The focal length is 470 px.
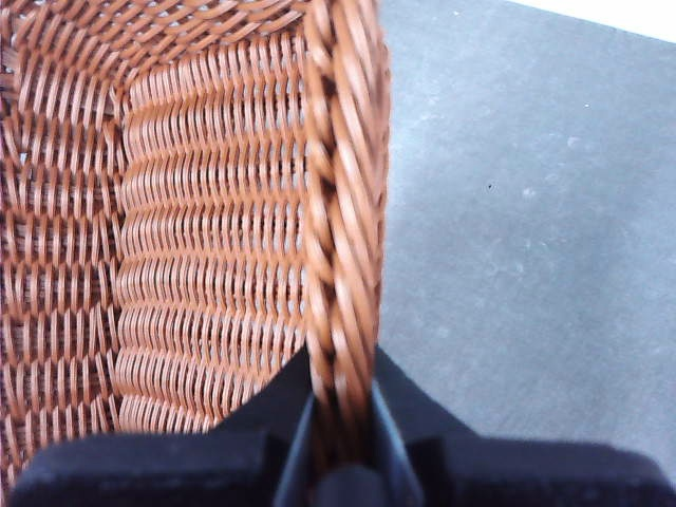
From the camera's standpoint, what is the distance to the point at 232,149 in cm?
19.8

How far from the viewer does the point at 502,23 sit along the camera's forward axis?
0.621 meters

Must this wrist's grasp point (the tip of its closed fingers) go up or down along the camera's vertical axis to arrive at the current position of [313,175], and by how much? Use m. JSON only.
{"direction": "up", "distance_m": 0.040}

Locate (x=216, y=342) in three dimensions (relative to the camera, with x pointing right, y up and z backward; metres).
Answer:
(-0.055, -0.038, -0.200)

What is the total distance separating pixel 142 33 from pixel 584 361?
417mm

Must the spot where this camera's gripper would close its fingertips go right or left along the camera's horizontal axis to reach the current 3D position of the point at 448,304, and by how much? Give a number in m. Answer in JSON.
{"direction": "right", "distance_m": 0.099}

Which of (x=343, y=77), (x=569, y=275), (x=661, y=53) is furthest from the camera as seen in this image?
(x=661, y=53)

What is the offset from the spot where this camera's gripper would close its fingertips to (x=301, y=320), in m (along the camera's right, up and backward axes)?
(-0.017, 0.000, -0.044)

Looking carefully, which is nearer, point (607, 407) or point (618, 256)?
point (607, 407)

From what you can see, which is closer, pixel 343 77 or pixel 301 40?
pixel 343 77

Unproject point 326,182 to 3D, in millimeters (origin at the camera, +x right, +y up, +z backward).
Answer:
(-4, 14, -96)

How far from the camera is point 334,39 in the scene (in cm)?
9.6

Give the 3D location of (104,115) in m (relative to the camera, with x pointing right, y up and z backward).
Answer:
(-0.111, 0.063, -0.219)

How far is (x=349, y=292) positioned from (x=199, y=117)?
14.3 centimetres

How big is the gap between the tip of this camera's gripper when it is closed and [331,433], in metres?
0.039

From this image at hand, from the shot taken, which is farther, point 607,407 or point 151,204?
point 607,407

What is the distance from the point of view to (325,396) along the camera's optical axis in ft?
0.313

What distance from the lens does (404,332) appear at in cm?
45.6

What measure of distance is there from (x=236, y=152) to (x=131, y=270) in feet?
0.270

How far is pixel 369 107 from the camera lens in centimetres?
9.4

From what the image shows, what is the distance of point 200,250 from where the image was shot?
20.6 cm

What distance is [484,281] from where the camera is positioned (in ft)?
1.536

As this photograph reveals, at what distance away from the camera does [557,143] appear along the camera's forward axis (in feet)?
1.739

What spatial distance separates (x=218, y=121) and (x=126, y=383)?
13.1 centimetres

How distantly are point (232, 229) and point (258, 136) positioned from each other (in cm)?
3.9

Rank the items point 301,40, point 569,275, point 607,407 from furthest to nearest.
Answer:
point 569,275 → point 607,407 → point 301,40

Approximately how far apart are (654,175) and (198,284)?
0.491m
